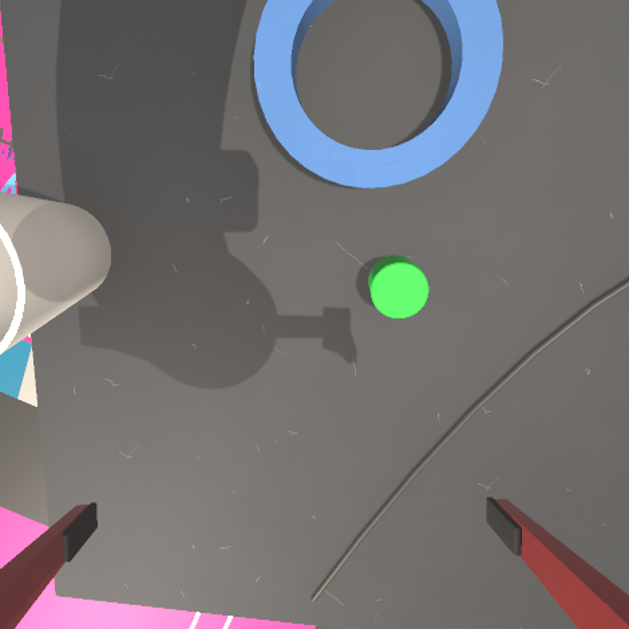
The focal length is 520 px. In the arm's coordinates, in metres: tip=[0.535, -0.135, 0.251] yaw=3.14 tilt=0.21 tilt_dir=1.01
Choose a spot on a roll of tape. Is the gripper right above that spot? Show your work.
Roll of tape: at (404, 161)
Spot straight below the gripper: (321, 340)
Gap right in the image ≈ 0.040 m
Gap up in the image ≈ 0.094 m
Image right, in the arm's axes = (cos(yaw), sin(yaw)) = (cos(3.14), sin(3.14)) = (-1.000, 0.002)
Image up, in the arm's axes = (-sin(yaw), cos(yaw)) = (-0.002, -1.000)
Move = gap right × image right + gap up × image up = 0.040 × (-1.000, 0.002) + 0.094 × (-0.002, -1.000) = (-0.040, -0.094) m
Target = tip + move = (0.535, -0.135) + (-0.040, -0.094) = (0.495, -0.229) m
Distance to move = √((-0.040)² + (-0.094)²) = 0.102 m
Lined up (within 0.02 m)? 0.102 ≥ 0.02, so no
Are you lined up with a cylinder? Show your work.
Cylinder: at (398, 287)
Spot straight below the gripper: (321, 340)
Gap right in the image ≈ 0.038 m
Gap up in the image ≈ 0.036 m
Image right, in the arm's axes = (cos(yaw), sin(yaw)) = (cos(3.14), sin(3.14)) = (-1.000, 0.002)
Image up, in the arm's axes = (-sin(yaw), cos(yaw)) = (-0.002, -1.000)
Move = gap right × image right + gap up × image up = 0.038 × (-1.000, 0.002) + 0.036 × (-0.002, -1.000) = (-0.038, -0.036) m
Target = tip + move = (0.535, -0.135) + (-0.038, -0.036) = (0.497, -0.171) m
Distance to move = √((-0.038)² + (-0.036)²) = 0.052 m
Lined up (within 0.02 m)? 0.052 ≥ 0.02, so no
